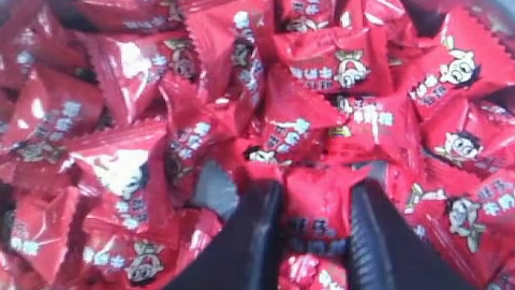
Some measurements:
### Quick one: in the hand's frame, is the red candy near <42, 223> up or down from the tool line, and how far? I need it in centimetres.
3.0 down

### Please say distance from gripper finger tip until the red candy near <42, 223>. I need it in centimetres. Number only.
9.8

